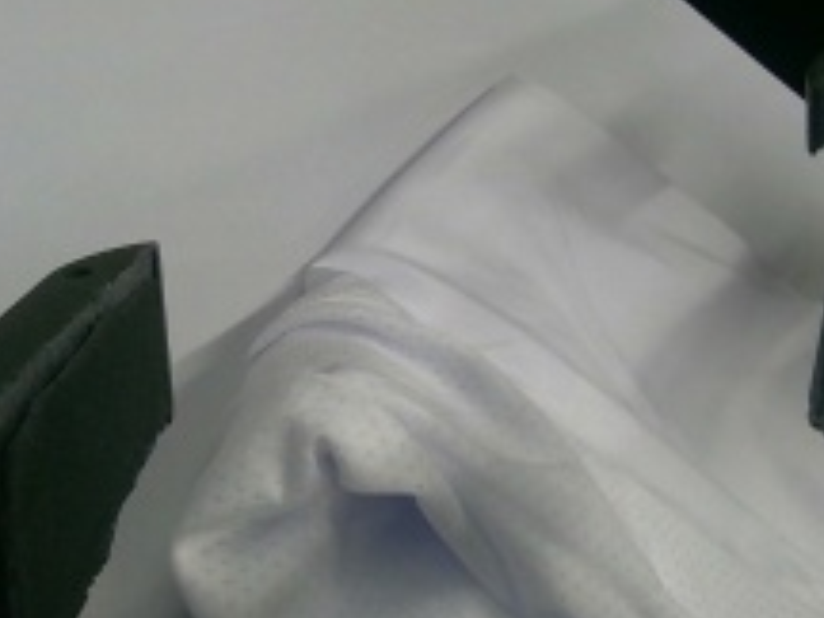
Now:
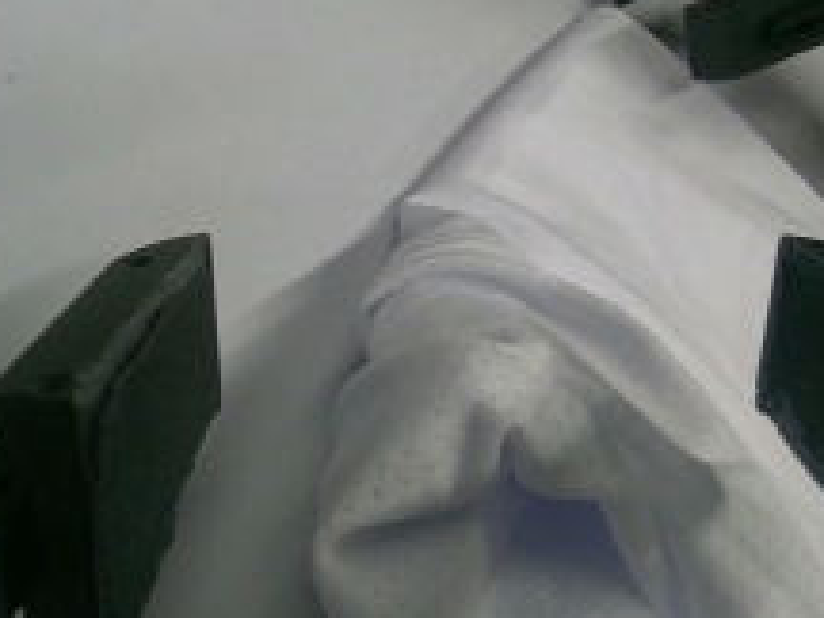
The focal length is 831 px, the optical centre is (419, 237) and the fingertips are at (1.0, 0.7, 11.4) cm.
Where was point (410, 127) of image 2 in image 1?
[320, 201]
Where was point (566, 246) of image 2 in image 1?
[456, 293]
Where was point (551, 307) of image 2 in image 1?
[401, 343]
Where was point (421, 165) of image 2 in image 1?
[331, 234]
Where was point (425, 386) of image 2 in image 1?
[258, 411]
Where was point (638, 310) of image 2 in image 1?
[521, 344]
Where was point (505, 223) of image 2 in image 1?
[394, 278]
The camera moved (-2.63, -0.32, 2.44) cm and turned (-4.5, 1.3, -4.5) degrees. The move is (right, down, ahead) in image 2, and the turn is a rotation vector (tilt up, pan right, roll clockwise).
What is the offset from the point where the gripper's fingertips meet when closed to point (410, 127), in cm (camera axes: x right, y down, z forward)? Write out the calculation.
Same point in image 1: (320, 201)
Lens distortion: small
Corrected for the turn = (320, 201) rotated by (4.5, -1.3, 4.5) degrees = (306, 127)
Parallax in x = 306 - 410 = -104 px
Pixels from centre = 306 - 419 = -113 px
Depth = (focal length × move right - pixels from centre × move ahead) / parallax = (831 × (-2.63) - (-113) × 2.44) / (-104) = (-2185.53 - (-275.72)) / (-104) = -1909.81 / (-104) = 18.4 cm
Right of the camera = (x - centre x) × depth / focal length = (410 - 419) × 18.4 / 831 = -0.2 cm
Down from the camera = (y - centre y) × depth / focal length = (127 - 237) × 18.4 / 831 = -2.4 cm
Offset = (right, down, depth) - fingertips = (-0.2, -2.4, 18.4) - (1.0, 0.7, 11.4) = (-1.2, -3.1, 7.0) cm
Between the fingers? no
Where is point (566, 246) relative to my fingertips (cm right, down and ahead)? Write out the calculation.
Same point in image 1: (456, 293)
Lens distortion: small
Corrected for the turn = (456, 293) rotated by (4.5, -1.3, 4.5) degrees = (435, 230)
Parallax in x = 435 - 566 = -131 px
Pixels from centre = 435 - 419 = 16 px
Depth = (focal length × move right - pixels from centre × move ahead) / parallax = (831 × (-2.63) - 16 × 2.44) / (-131) = (-2185.53 - 39.04) / (-131) = -2224.57 / (-131) = 17.0 cm
Right of the camera = (x - centre x) × depth / focal length = (566 - 419) × 17.0 / 831 = 3.0 cm
Down from the camera = (y - centre y) × depth / focal length = (246 - 237) × 17.0 / 831 = 0.2 cm
Offset = (right, down, depth) - fingertips = (3.0, 0.2, 17.0) - (1.0, 0.7, 11.4) = (2.0, -0.5, 5.6) cm
Between the fingers? no
